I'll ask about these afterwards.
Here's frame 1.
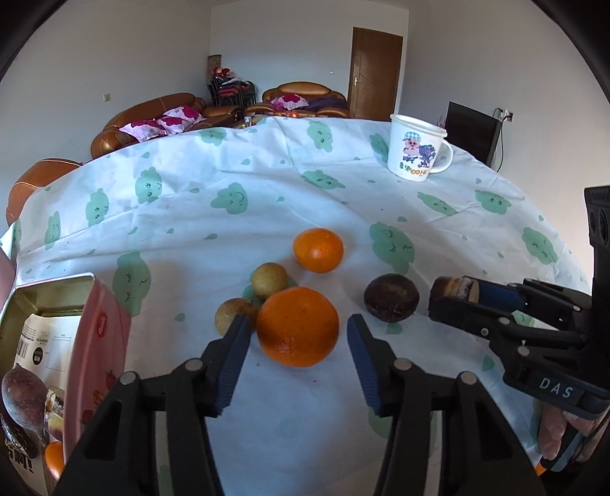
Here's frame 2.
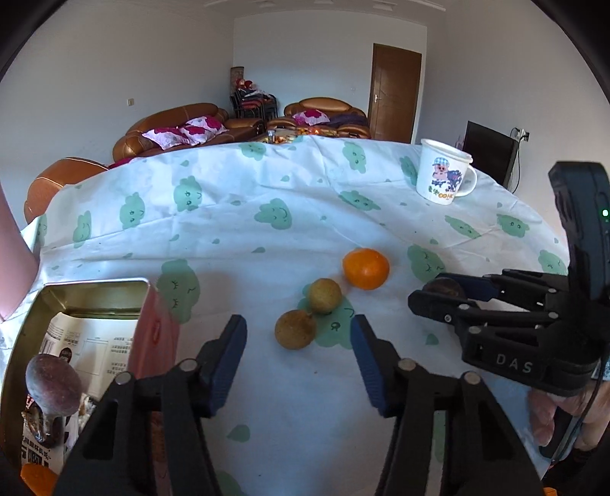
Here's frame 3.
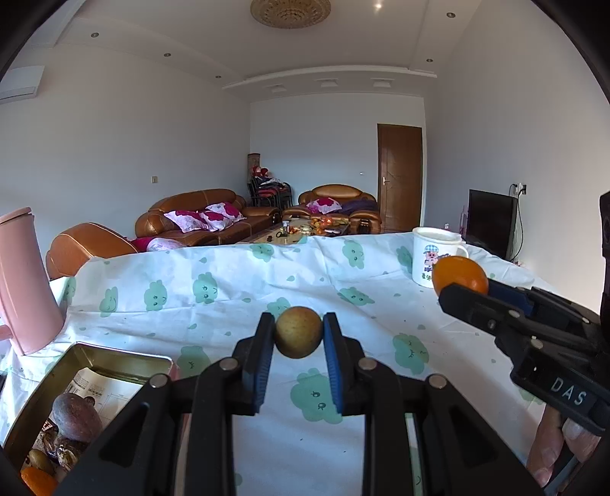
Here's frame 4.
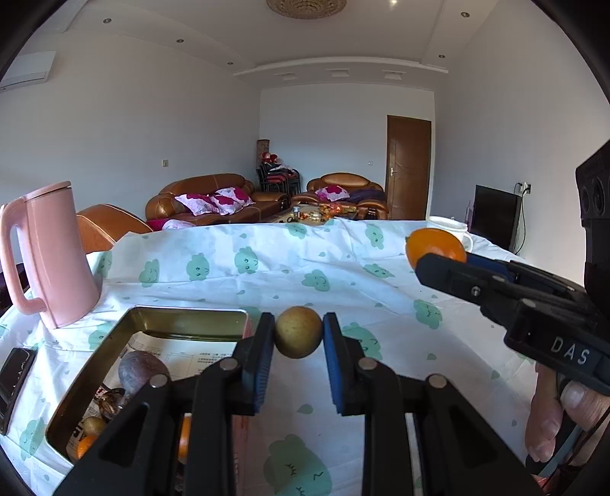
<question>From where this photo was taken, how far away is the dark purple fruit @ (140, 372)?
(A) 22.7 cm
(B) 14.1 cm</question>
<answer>(B)</answer>
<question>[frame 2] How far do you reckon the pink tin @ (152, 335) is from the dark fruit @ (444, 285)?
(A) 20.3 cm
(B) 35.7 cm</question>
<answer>(A)</answer>
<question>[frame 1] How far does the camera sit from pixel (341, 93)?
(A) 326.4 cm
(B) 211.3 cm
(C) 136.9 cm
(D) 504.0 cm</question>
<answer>(A)</answer>
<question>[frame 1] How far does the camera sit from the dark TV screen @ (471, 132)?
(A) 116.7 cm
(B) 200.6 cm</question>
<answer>(A)</answer>
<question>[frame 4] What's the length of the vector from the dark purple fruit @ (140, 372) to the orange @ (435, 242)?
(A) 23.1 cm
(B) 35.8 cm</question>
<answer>(A)</answer>
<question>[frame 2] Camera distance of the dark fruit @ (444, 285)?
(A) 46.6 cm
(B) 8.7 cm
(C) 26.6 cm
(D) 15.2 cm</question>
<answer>(D)</answer>
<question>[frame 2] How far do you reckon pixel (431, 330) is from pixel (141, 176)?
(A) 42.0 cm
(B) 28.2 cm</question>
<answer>(A)</answer>
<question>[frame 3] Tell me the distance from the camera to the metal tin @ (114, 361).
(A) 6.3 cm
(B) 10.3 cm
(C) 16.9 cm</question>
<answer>(C)</answer>
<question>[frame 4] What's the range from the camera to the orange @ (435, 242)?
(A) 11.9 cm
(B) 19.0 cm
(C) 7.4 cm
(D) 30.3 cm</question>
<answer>(A)</answer>
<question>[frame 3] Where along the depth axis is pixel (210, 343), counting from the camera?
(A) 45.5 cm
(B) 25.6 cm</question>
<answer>(B)</answer>
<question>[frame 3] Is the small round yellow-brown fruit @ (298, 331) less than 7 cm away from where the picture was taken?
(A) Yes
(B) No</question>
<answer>(B)</answer>
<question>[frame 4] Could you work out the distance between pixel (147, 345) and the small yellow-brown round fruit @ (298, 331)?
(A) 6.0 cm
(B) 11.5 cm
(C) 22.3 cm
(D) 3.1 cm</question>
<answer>(C)</answer>
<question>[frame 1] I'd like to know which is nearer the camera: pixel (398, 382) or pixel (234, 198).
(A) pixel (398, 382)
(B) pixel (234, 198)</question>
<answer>(A)</answer>
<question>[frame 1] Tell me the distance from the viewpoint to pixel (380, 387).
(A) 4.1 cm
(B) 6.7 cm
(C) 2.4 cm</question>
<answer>(B)</answer>
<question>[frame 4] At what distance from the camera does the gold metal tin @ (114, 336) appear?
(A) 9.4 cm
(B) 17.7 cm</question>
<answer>(B)</answer>
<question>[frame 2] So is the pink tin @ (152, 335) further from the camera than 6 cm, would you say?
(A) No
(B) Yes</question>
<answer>(B)</answer>
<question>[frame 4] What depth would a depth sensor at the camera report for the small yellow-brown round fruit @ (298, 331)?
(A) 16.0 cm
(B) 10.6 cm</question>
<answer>(B)</answer>
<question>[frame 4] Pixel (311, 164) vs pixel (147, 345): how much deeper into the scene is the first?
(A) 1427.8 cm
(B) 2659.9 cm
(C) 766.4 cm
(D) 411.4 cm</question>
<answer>(D)</answer>
